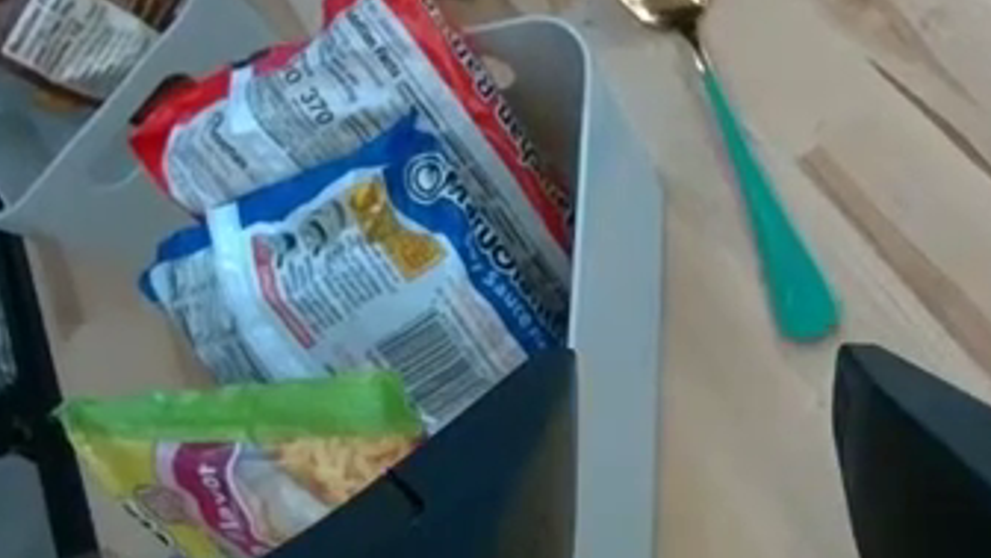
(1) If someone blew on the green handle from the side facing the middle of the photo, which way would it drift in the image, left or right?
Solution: right
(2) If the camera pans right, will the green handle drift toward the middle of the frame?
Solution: yes
